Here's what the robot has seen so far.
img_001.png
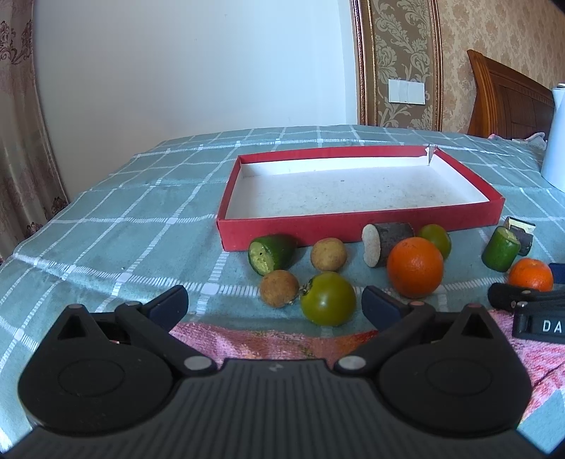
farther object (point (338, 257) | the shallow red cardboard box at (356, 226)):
The shallow red cardboard box at (356, 226).
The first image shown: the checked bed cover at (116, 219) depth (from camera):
31.8 centimetres.
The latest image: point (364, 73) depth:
75.7 centimetres.
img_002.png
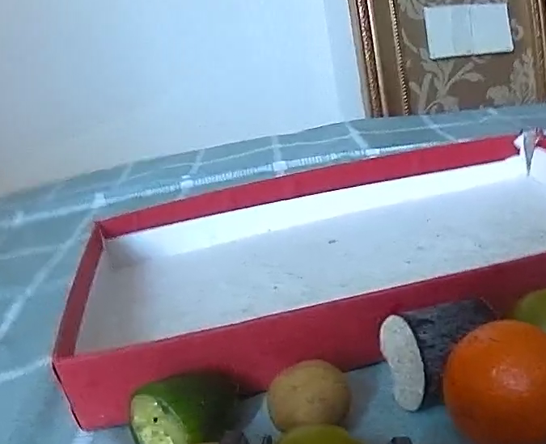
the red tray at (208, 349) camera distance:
21.6 centimetres.
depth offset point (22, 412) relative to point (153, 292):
-9.4 centimetres.
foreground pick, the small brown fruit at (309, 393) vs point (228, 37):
The small brown fruit at (309, 393).
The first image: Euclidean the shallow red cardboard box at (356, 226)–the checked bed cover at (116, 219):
30.7 centimetres.
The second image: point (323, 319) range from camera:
21.8 centimetres.
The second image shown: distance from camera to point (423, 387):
18.9 centimetres.
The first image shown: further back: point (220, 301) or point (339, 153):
Point (339, 153).
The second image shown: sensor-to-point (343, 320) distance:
22.0 centimetres.
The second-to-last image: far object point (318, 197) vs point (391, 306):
Point (318, 197).
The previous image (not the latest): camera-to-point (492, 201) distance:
21.1 centimetres.
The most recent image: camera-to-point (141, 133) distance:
94.0 centimetres.
